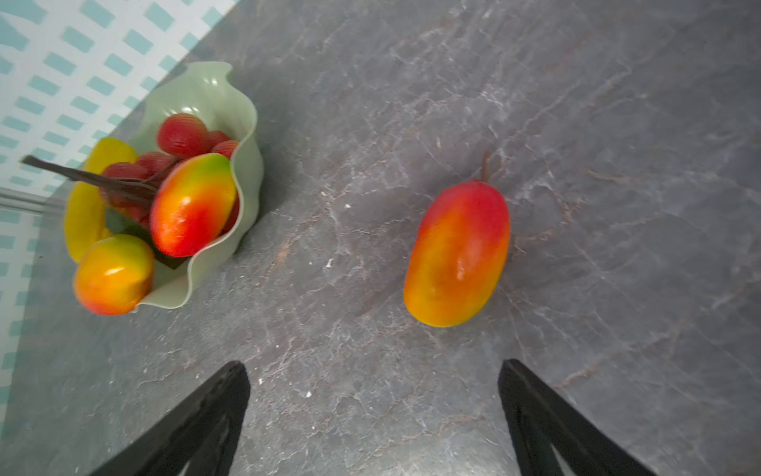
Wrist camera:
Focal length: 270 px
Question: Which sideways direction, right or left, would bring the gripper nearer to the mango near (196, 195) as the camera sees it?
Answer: left

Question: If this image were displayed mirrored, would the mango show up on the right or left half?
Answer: right

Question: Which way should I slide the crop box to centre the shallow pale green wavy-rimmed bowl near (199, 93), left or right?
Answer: left

